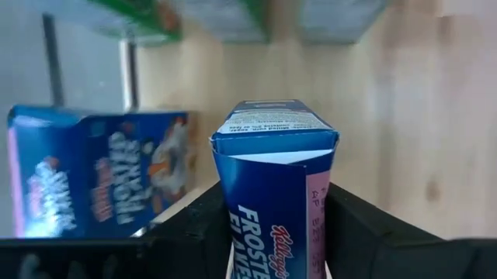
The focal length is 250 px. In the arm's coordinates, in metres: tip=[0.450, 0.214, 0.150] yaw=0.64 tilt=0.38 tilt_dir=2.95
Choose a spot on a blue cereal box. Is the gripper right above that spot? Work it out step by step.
Blue cereal box: at (273, 142)
Where the gripper would land: (273, 185)
Gap right in the image ≈ 0.006 m
Gap up in the image ≈ 0.022 m
Image right, in the arm's axes = (cos(yaw), sin(yaw)) = (cos(0.64), sin(0.64)) = (0.802, 0.597)
Image up, in the arm's axes = (-sin(yaw), cos(yaw)) = (-0.597, 0.802)
Move = gap right × image right + gap up × image up = 0.006 × (0.802, 0.597) + 0.022 × (-0.597, 0.802) = (-0.008, 0.021) m
New position = tip + move = (0.450, 0.214) + (-0.008, 0.021) = (0.442, 0.235) m
Distance to move = √((-0.008)² + 0.021²) = 0.022 m
Lined up (within 0.02 m)? 0.022 ≥ 0.02, so no
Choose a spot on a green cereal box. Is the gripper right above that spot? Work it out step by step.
Green cereal box: at (234, 18)
Where the gripper would land: (273, 185)
Gap right in the image ≈ -0.029 m
Gap up in the image ≈ 0.088 m
Image right, in the arm's axes = (cos(yaw), sin(yaw)) = (cos(0.64), sin(0.64)) = (0.802, 0.597)
Image up, in the arm's axes = (-sin(yaw), cos(yaw)) = (-0.597, 0.802)
Move = gap right × image right + gap up × image up = -0.029 × (0.802, 0.597) + 0.088 × (-0.597, 0.802) = (-0.076, 0.053) m
New position = tip + move = (0.450, 0.214) + (-0.076, 0.053) = (0.374, 0.267) m
Distance to move = √((-0.076)² + 0.053²) = 0.093 m
Lined up (within 0.02 m)? 0.093 ≥ 0.02, so no
